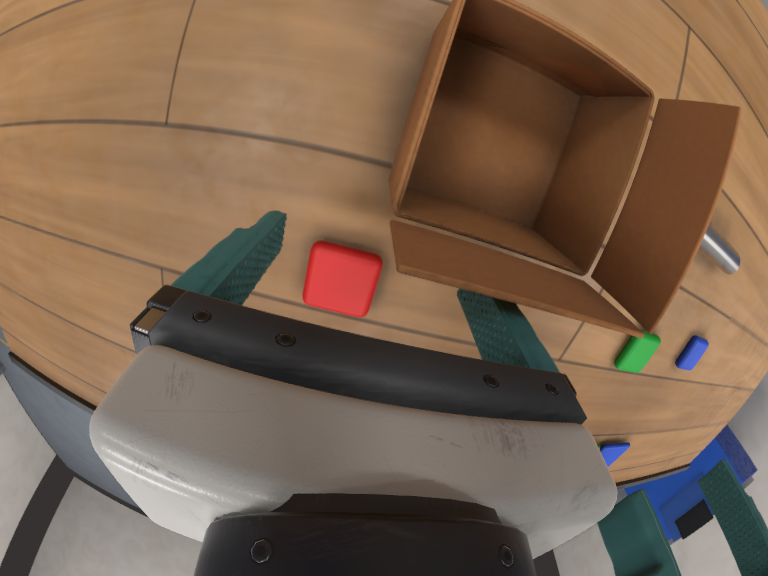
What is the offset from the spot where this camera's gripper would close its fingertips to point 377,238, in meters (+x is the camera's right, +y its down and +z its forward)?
(-0.001, -0.021, 0.072)

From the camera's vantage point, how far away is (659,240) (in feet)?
0.391

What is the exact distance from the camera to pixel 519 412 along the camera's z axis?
66 mm

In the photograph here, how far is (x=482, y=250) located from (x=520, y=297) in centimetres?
5.1

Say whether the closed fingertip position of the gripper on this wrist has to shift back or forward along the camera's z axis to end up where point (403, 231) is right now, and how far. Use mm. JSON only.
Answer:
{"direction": "back", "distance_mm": 45}

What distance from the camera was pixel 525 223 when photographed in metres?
0.245

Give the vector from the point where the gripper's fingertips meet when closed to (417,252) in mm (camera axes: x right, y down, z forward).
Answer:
(17, 6, -67)

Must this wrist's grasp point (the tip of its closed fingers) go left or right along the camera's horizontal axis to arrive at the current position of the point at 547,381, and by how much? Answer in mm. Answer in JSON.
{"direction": "right", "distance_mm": 51}

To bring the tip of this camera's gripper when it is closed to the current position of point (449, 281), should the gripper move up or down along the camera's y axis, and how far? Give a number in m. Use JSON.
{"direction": "down", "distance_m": 0.017}

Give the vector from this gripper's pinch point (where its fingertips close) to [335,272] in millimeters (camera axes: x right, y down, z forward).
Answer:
(-34, 7, 66)

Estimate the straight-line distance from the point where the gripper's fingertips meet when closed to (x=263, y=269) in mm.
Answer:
66

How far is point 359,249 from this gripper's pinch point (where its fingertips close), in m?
0.073

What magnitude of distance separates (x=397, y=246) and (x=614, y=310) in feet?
0.390

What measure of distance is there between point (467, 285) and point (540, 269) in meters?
0.078

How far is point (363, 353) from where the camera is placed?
0.071m

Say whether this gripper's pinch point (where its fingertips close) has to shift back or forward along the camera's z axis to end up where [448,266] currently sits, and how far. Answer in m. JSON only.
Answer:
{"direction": "back", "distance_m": 0.072}

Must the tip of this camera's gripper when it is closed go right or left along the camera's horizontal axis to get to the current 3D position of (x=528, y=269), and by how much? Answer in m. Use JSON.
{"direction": "right", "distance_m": 0.077}

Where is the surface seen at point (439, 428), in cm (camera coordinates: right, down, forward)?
(1.1, 2.7, 5.6)

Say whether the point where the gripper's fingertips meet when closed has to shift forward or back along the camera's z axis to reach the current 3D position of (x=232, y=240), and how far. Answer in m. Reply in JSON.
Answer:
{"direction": "back", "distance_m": 0.061}

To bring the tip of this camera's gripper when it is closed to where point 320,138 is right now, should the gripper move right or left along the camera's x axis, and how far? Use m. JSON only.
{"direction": "left", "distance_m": 0.043}
